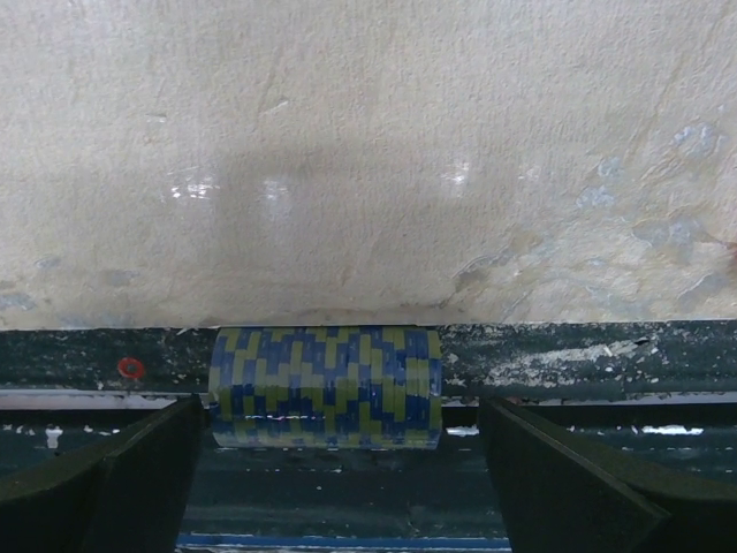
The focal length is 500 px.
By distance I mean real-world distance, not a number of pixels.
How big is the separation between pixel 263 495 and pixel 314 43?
0.519 feet

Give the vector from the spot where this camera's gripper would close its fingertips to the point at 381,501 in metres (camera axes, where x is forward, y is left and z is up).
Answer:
(0.042, -0.013, -0.047)

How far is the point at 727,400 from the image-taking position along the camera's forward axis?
179mm

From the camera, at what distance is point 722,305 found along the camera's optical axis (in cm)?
14.6

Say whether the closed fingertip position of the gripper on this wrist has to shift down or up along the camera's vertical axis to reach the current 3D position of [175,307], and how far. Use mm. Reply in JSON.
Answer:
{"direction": "up", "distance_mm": 29}

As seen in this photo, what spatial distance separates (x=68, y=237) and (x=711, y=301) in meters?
0.183

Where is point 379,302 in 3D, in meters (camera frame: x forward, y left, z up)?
(0.146, -0.003, -0.008)

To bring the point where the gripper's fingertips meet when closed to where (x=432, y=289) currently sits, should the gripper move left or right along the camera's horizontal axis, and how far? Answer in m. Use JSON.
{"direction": "right", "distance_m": 0.026}

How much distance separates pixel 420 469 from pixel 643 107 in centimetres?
13.2

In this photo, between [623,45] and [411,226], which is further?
[411,226]

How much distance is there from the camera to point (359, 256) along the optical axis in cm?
13.9

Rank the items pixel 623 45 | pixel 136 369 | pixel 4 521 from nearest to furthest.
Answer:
1. pixel 4 521
2. pixel 623 45
3. pixel 136 369

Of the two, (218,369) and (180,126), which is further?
(218,369)

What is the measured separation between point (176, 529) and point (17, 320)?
8.5 cm

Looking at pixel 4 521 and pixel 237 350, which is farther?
pixel 237 350

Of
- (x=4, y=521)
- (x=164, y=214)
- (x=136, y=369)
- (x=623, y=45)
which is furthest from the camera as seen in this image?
(x=136, y=369)

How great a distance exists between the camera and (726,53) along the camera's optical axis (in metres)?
0.112

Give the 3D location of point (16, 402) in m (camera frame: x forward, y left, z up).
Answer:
(0.177, 0.130, -0.047)

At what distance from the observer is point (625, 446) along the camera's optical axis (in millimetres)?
170

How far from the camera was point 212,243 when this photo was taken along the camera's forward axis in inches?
5.40

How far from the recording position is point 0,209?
0.433ft

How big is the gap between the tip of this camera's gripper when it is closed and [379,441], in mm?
15

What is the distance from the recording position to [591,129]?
121mm

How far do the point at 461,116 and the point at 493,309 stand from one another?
0.057 metres

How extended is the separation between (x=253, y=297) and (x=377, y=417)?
0.050 meters

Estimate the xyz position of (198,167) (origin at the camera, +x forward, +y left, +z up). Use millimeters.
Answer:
(126, 43, 28)

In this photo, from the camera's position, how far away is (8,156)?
0.124 m
